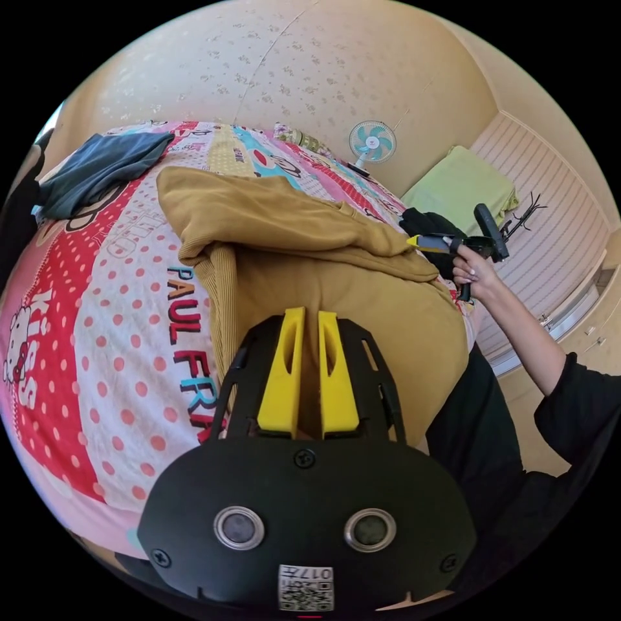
Question: What distance separates the spot at [377, 267] from the spot at [269, 185]? Report lengths in centimeters. No need to be exact. Tell me briefly.
Answer: About 26 centimetres.

Question: Which one is farther, camera-wise: the spot at [175, 276] or the spot at [269, 185]? Answer in a sentence.
Answer: My answer is the spot at [269, 185].

Question: Is the spot at [387, 183] farther from the camera than the spot at [377, 267], or is it the other way around? Answer in a sentence.
Answer: The spot at [387, 183] is deeper.

